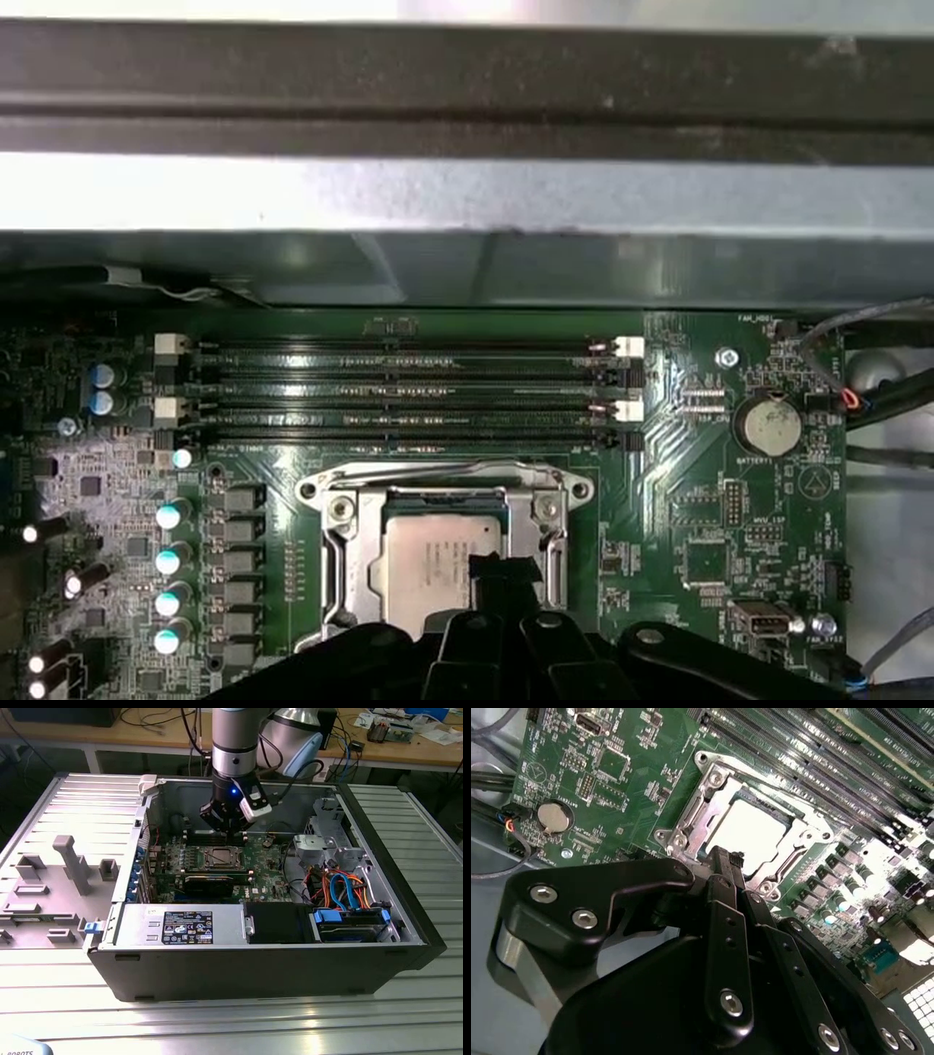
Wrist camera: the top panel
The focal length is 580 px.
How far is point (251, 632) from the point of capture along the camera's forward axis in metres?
0.19

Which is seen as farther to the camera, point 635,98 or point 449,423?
point 449,423

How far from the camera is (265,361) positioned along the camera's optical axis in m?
0.20

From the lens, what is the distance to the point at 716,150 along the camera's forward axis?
0.174ft

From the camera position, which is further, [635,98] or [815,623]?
[815,623]

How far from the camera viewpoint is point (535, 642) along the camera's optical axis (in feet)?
0.34

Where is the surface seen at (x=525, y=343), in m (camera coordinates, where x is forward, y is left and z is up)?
(0.198, -0.020, 0.005)

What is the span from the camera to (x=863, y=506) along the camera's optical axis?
0.717 feet

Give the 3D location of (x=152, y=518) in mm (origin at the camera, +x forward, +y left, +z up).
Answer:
(196, 108, -55)

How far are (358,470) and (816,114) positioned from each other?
172 millimetres

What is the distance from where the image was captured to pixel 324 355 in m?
0.20

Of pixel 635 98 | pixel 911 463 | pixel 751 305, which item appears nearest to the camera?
pixel 635 98

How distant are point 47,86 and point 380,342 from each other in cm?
14.8

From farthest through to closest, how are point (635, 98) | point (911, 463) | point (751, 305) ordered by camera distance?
point (911, 463)
point (751, 305)
point (635, 98)

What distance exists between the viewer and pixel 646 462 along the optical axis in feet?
0.66

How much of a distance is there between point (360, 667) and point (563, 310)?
0.13 meters

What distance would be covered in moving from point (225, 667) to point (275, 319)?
12.0cm

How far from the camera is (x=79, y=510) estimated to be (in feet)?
0.64

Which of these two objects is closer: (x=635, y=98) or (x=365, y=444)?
(x=635, y=98)

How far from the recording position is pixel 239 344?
19.6 cm

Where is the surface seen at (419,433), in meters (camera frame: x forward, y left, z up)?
(0.197, 0.016, -0.026)

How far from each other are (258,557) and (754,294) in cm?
17.8
